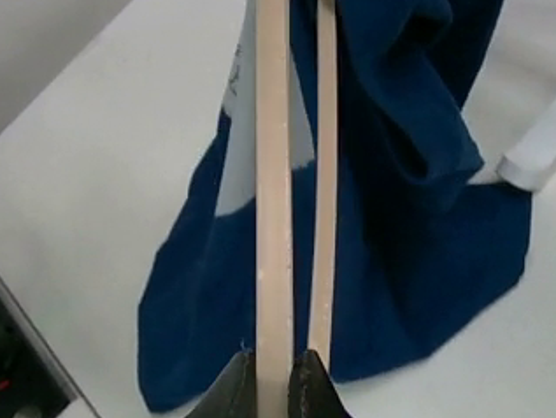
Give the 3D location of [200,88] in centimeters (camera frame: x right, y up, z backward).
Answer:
(-7.4, 11.5, -69.0)

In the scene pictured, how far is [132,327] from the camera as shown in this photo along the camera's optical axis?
0.575 m

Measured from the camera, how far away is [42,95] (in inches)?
31.34

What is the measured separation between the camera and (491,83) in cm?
54.6

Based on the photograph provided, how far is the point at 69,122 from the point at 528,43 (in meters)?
0.465

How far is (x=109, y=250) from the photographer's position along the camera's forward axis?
63.1cm

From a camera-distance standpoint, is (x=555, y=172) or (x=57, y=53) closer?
(x=555, y=172)

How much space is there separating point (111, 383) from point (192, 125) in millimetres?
252

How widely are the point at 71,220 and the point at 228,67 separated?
0.211 m

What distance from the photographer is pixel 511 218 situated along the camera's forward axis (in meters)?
0.466

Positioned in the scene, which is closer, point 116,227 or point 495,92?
point 495,92

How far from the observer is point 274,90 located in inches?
6.13

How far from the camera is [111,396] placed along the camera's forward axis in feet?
1.803

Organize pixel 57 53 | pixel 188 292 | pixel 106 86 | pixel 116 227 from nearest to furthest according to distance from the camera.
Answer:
pixel 188 292
pixel 116 227
pixel 106 86
pixel 57 53

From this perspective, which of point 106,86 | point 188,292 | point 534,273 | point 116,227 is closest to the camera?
point 534,273

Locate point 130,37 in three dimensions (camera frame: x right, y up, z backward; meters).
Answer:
(-0.161, 0.185, -0.784)

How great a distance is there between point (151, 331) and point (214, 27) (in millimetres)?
343

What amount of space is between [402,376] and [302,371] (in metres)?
0.350

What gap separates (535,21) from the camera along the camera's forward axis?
1.837ft

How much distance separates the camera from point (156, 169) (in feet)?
2.158

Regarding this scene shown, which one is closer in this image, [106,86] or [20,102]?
[106,86]

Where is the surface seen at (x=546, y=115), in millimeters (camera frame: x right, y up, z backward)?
(189, 66, -488)

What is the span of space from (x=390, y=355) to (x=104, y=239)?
1.007 feet
